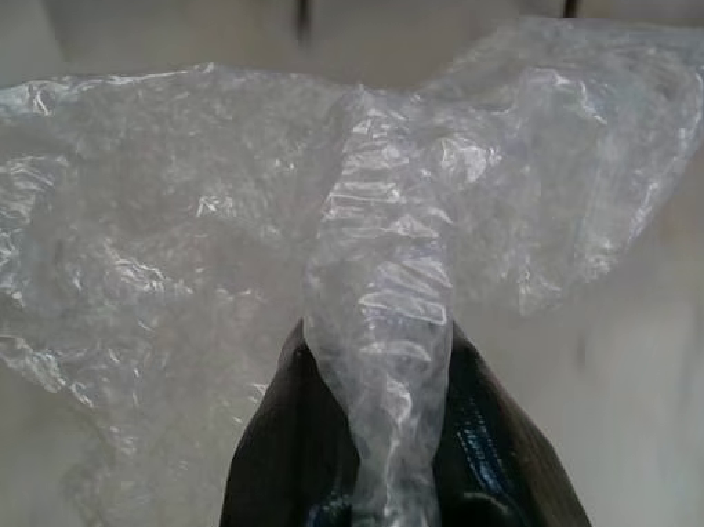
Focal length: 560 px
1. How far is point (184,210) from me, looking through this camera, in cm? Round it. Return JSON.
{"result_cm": 12}
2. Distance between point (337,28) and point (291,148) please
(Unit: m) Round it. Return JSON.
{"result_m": 0.98}
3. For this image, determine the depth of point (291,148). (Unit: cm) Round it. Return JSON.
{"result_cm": 11}
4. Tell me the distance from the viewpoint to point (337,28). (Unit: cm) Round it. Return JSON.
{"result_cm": 101}
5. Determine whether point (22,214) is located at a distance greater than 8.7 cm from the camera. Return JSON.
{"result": true}
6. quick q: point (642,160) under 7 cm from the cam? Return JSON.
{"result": false}
